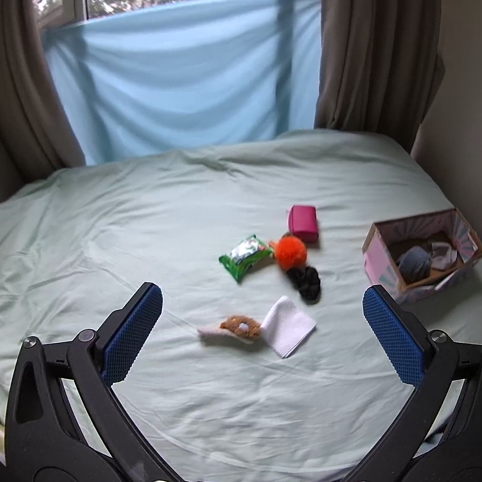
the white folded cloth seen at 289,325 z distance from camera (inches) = 17.6
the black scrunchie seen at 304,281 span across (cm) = 5.7
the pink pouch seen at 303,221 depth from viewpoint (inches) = 23.1
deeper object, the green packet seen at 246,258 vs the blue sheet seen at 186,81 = blue sheet
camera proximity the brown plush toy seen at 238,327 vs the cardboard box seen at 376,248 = brown plush toy
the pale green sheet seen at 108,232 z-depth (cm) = 60.1
